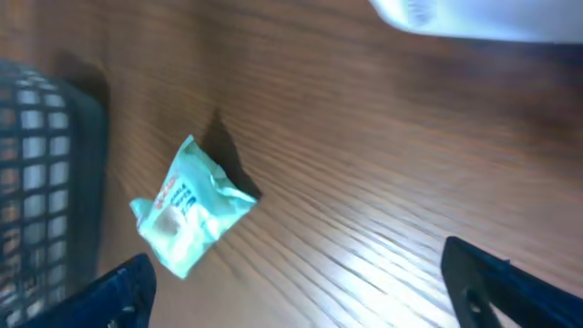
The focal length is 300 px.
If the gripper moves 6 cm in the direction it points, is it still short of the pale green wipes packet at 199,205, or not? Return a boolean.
true
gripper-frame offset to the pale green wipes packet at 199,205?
Go 6.5 cm left, 4.5 cm down and 10.8 cm forward.
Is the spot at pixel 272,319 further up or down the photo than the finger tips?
The spot at pixel 272,319 is further down in the photo.
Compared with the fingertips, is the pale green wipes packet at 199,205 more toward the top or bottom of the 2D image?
The pale green wipes packet at 199,205 is nearer the top of the 2D image than the fingertips.
